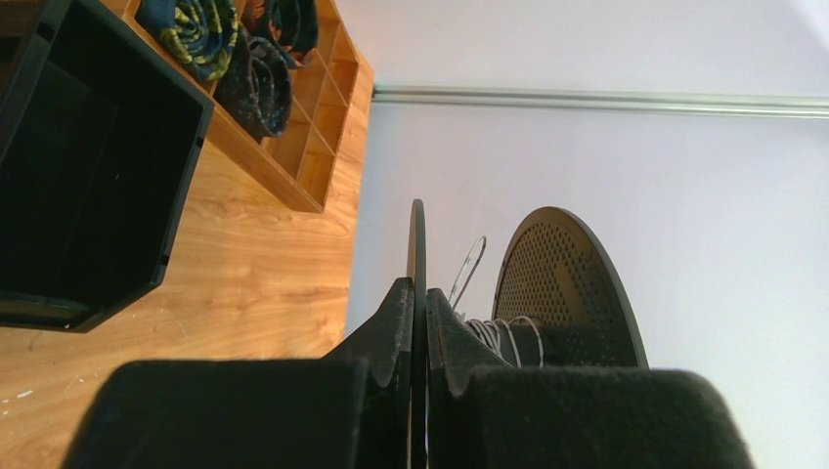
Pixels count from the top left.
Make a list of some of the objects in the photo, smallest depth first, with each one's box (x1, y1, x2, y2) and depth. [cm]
1. black perforated disc: [493, 207, 647, 367]; 19.4 cm
2. black plastic bin: [0, 0, 212, 332]; 31.4 cm
3. rolled patterned necktie: [136, 0, 239, 82]; 34.7 cm
4. rolled patterned necktie: [214, 27, 291, 141]; 43.0 cm
5. wooden compartment tray: [103, 0, 360, 213]; 51.9 cm

